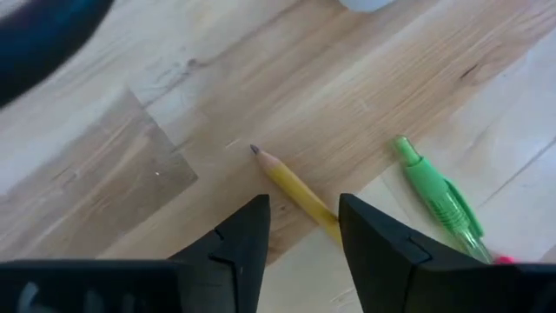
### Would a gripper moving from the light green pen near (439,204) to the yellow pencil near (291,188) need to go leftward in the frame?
Yes

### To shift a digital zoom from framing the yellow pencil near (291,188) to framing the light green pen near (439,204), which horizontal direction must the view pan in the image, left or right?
Right

